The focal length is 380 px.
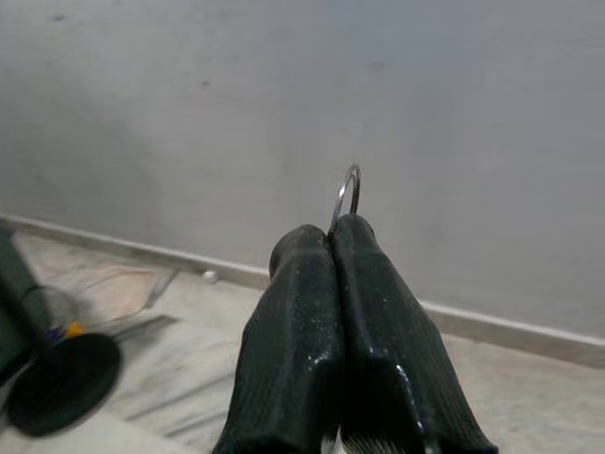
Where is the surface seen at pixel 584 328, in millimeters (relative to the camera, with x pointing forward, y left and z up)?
(850, -630, -239)

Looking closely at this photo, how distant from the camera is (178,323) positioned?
112.7 centimetres

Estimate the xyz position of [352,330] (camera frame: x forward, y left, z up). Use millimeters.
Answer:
(60, -8, -17)

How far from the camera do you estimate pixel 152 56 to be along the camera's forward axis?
0.887 metres

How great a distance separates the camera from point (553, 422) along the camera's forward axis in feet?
2.682

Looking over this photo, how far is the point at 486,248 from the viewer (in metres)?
0.832

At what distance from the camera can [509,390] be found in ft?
2.842

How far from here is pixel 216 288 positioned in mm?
1225

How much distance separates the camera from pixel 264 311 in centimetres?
6.4

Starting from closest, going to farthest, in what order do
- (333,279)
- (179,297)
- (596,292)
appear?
(333,279), (596,292), (179,297)

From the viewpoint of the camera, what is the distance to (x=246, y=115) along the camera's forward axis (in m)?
0.883

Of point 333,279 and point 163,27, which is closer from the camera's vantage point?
point 333,279

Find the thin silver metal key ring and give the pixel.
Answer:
[346,193]

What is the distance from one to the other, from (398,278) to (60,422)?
110.0cm

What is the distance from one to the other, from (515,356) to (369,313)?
3.433 ft

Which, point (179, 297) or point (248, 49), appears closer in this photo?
point (248, 49)

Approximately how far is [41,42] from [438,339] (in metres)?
1.233

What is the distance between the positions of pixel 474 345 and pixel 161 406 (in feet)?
2.552
